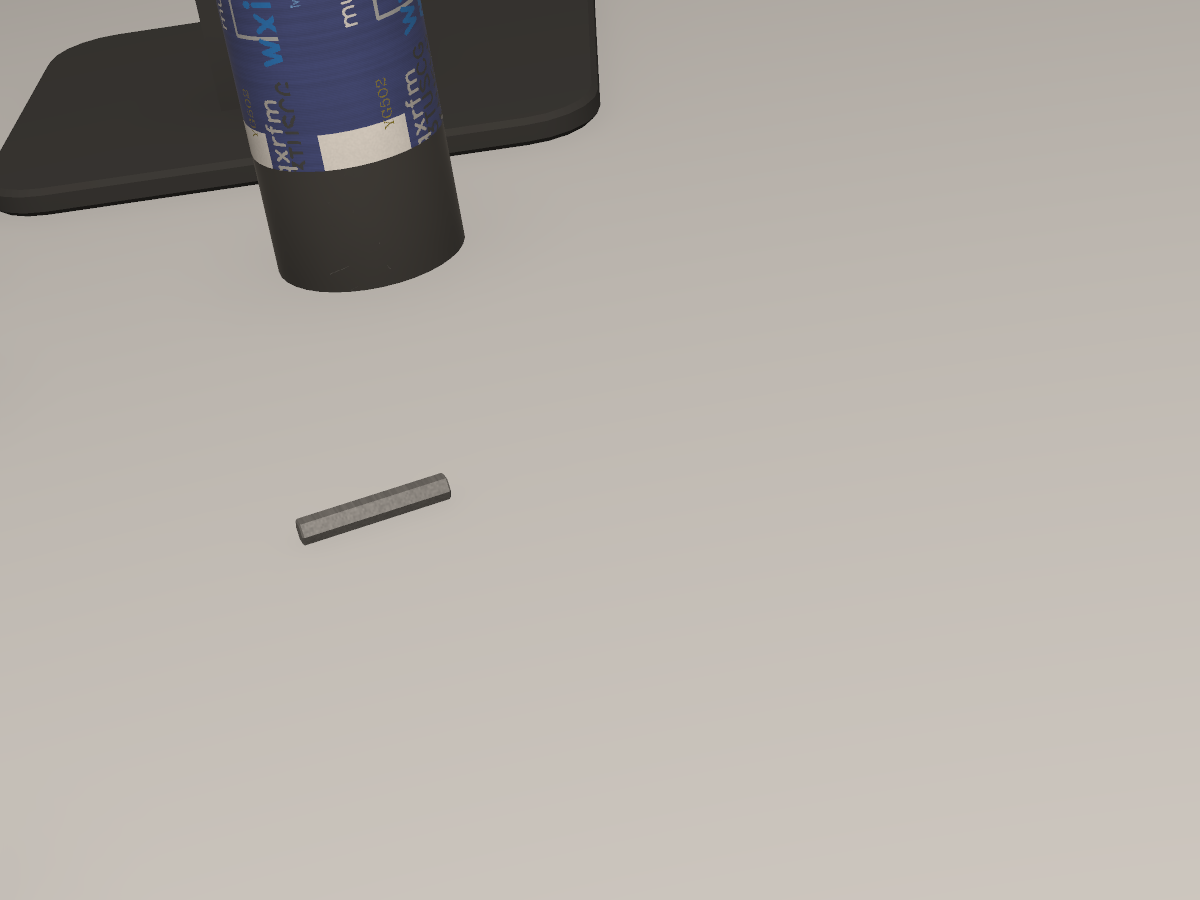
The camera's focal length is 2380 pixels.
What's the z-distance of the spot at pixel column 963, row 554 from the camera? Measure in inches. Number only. 21.5
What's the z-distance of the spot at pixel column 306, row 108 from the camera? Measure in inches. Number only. 27.6
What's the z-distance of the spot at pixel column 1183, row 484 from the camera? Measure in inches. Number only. 22.0
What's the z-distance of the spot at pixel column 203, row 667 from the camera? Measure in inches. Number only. 21.8
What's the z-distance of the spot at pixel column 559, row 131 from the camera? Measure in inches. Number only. 32.2
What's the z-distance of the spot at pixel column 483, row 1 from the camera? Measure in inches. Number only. 36.8
